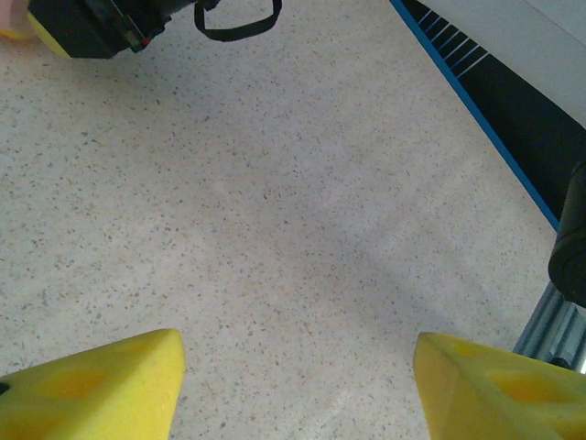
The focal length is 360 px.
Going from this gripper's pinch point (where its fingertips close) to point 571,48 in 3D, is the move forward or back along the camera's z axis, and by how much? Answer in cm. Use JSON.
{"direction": "forward", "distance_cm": 6.4}

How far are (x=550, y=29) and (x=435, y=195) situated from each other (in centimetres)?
31.7

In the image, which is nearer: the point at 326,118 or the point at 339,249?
the point at 339,249

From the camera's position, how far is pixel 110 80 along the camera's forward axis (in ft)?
1.05

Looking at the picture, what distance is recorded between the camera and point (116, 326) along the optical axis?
26.4 cm

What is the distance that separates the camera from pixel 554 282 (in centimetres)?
21.2

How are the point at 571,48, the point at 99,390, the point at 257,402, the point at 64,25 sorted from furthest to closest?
the point at 257,402 > the point at 64,25 > the point at 571,48 > the point at 99,390

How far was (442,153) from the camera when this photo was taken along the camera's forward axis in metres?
0.50

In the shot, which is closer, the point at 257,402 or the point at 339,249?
the point at 257,402

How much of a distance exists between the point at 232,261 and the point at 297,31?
30.8 cm

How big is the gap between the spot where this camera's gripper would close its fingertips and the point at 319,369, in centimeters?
25.0

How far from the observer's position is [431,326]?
391mm

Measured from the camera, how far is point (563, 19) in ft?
0.50

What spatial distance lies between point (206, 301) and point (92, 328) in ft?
0.28

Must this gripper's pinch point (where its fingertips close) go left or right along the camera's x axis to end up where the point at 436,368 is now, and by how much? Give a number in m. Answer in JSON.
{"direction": "right", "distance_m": 0.031}

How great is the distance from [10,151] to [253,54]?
0.840 ft

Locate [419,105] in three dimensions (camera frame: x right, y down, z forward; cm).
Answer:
(18.1, -16.2, 50.7)

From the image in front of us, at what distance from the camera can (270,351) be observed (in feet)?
1.01

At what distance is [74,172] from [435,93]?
48.8 cm

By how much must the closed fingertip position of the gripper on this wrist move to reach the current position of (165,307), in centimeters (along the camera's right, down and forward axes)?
(-10.3, 3.6, 18.9)

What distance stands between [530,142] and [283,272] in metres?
0.48

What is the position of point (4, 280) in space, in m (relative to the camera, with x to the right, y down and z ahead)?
(-0.200, 0.042, 0.244)

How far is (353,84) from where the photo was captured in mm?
460

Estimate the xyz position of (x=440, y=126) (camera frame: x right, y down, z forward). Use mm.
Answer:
(214, -134, 512)

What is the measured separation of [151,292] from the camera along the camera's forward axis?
282 millimetres

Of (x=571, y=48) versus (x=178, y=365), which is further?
(x=571, y=48)

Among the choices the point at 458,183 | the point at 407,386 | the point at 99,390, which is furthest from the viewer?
the point at 458,183
